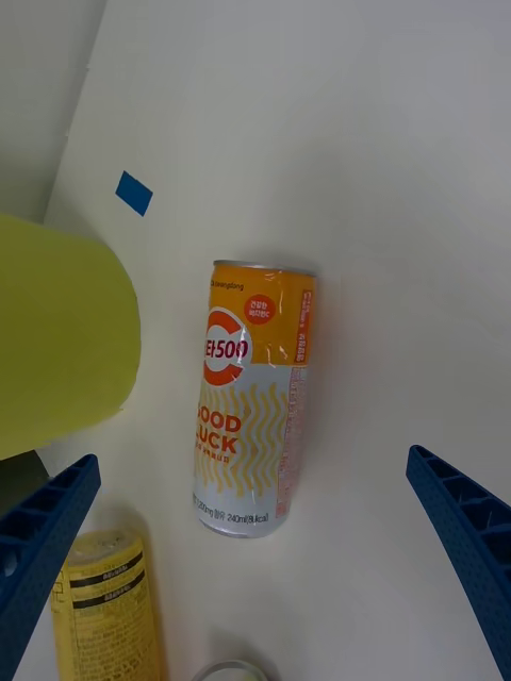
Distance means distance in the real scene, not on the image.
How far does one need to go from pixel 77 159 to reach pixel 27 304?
6.62 inches

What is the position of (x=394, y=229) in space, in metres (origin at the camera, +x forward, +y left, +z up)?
(0.197, -0.067, 0.053)

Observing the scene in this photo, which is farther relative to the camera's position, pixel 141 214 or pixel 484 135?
pixel 141 214

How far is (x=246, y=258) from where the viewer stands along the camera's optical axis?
24.6 cm

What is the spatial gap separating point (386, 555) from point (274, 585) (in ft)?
0.25

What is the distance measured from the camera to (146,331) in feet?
0.98

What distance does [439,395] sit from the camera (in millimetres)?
190

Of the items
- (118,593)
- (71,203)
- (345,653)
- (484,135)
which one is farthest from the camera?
(71,203)

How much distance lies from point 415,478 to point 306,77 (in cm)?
20.5

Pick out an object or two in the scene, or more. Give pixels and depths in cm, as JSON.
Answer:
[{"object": "yellow bottle", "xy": [105, 607], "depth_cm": 26.2}, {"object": "can", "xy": [253, 394], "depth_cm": 19.0}]

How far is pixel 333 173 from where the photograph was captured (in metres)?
0.21

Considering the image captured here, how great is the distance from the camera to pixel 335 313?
8.50 inches

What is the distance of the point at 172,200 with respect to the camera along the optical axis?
10.90 inches

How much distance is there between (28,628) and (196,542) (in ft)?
0.66

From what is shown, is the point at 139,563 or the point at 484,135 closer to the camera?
the point at 484,135

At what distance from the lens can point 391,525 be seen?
204mm

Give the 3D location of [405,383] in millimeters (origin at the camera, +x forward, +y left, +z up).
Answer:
(198, -72, -20)

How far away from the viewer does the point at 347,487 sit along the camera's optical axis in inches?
8.52
